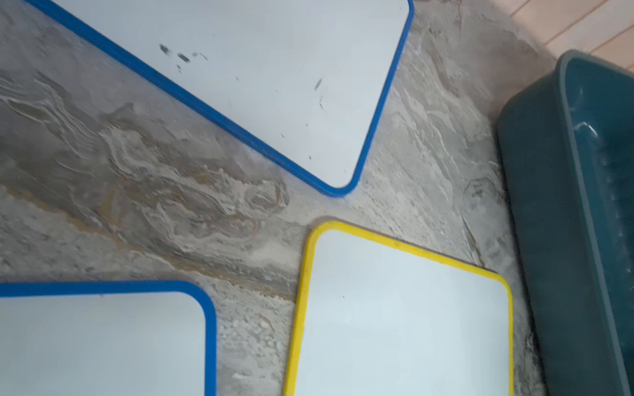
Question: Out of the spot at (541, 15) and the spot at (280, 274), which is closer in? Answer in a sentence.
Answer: The spot at (280, 274) is in front.

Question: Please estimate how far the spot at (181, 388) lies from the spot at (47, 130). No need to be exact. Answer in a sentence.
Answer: It comes to 135 millimetres.

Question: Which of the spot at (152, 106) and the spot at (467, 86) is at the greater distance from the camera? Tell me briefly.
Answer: The spot at (467, 86), by depth.

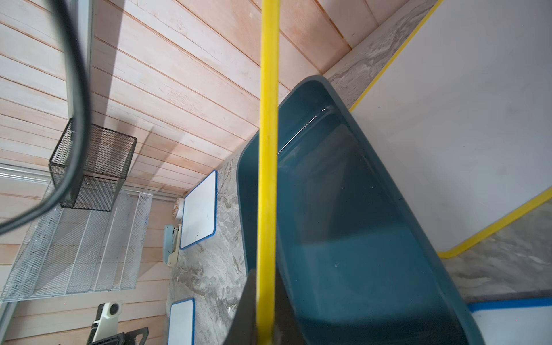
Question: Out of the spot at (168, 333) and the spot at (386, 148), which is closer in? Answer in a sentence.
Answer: The spot at (386, 148) is in front.

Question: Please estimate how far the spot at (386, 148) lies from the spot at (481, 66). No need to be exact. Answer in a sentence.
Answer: It comes to 117 millimetres.

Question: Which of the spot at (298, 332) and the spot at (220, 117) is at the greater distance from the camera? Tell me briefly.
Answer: The spot at (220, 117), by depth.

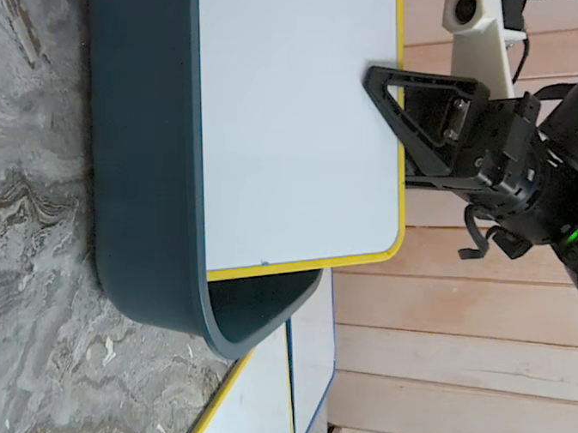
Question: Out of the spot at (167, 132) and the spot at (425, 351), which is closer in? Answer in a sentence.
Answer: The spot at (167, 132) is in front.

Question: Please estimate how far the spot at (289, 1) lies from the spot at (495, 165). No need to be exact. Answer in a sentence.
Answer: It comes to 162 millimetres.

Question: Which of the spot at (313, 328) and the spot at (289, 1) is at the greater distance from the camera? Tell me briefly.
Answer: The spot at (313, 328), by depth.

